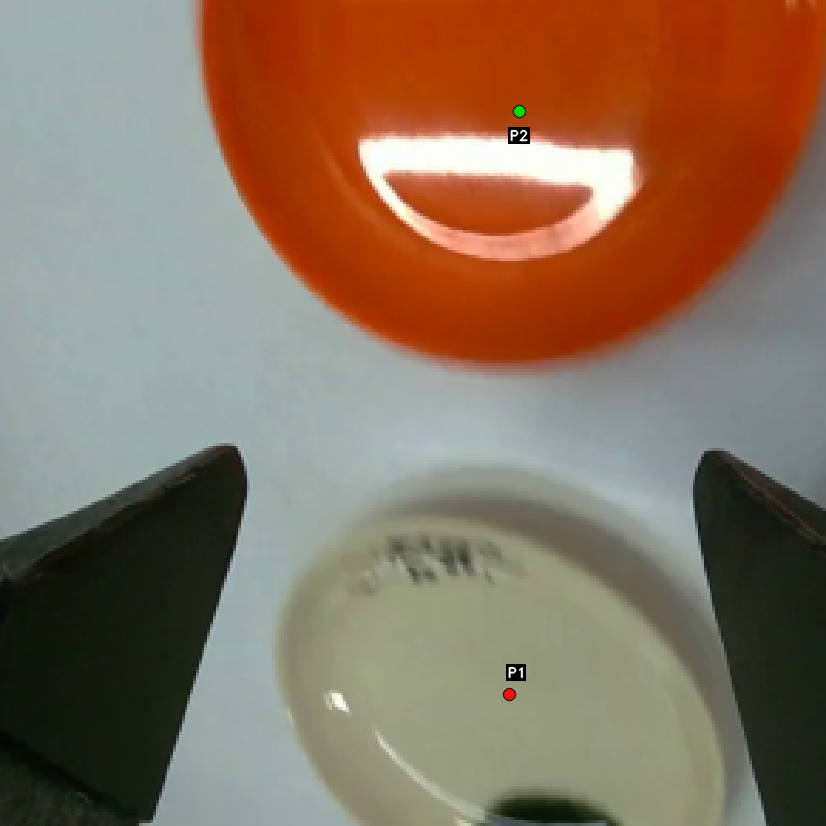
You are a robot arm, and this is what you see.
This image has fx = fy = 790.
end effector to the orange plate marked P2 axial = 92 mm
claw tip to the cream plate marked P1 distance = 140 mm
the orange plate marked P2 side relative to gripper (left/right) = Right
